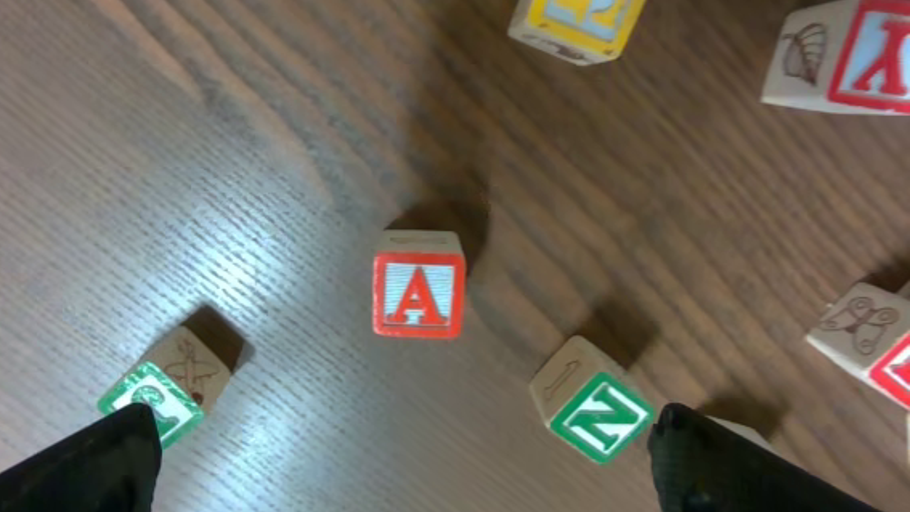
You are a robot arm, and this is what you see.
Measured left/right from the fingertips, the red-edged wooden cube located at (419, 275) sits 0.7 cm to the right.
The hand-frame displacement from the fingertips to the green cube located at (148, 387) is 9.0 cm to the left, 5.4 cm down and 7.5 cm forward.
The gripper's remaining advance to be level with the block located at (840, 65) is 9.1 cm.
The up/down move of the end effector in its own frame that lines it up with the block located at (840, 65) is 5.4 cm up.
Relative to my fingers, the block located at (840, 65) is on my right.
